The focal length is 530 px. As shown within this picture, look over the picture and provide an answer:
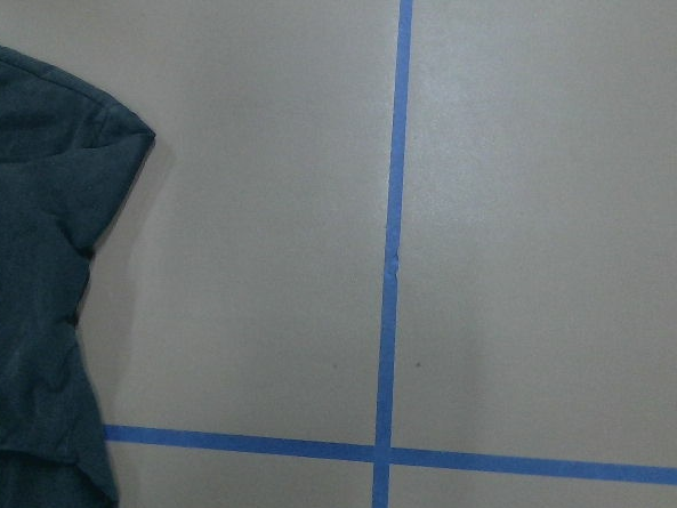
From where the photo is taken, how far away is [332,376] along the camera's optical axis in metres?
0.35

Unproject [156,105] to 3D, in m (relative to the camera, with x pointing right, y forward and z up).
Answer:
(-0.141, 0.406, 0.115)

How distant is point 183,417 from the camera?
34.2 cm

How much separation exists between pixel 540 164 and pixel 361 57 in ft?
0.52

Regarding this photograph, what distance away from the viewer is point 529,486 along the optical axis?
326 mm

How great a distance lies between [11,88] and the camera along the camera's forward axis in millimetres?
408

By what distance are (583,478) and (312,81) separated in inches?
13.01

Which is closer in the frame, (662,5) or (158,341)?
(158,341)

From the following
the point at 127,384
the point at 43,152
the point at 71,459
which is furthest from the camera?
the point at 43,152

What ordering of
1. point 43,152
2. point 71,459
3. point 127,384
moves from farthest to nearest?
point 43,152 > point 127,384 > point 71,459

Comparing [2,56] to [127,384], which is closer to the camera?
[127,384]

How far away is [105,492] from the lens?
1.052 ft

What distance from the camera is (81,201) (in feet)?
1.23

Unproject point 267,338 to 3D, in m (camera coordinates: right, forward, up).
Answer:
(-0.047, 0.354, -0.057)

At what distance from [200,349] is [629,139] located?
34.1 centimetres

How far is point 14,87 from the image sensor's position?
409mm

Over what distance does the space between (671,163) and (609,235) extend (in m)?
0.07

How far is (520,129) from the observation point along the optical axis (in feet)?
1.28

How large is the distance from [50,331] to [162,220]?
0.10 metres

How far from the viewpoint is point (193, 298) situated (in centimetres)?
36.4

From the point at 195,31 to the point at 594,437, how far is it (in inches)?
16.25

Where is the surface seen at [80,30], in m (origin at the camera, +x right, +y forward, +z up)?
(-0.212, 0.426, 0.184)

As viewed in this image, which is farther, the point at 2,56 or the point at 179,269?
the point at 2,56
